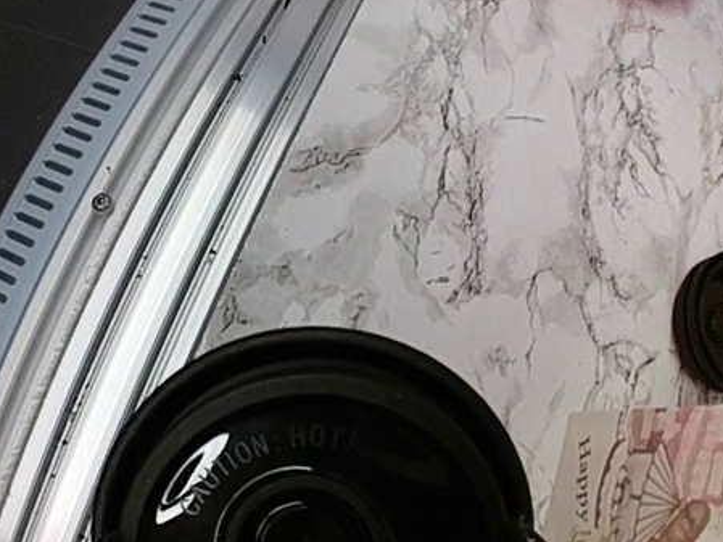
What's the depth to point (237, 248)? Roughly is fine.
273 mm
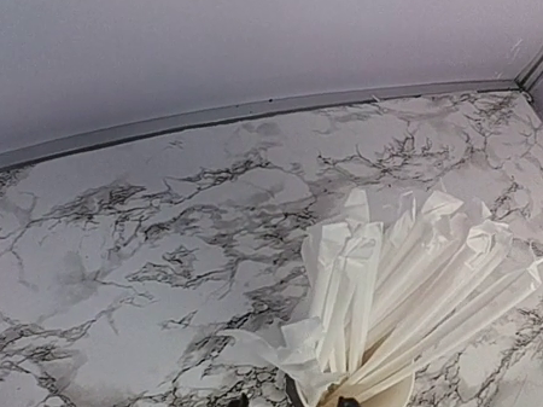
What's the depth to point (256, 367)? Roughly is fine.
349 mm
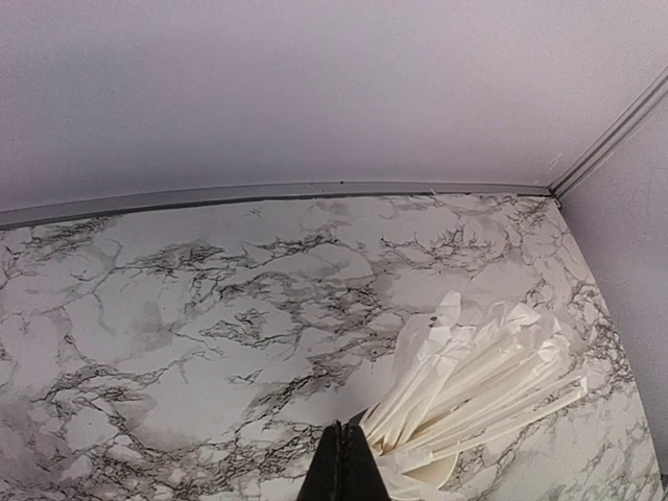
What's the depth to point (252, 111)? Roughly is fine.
356 mm
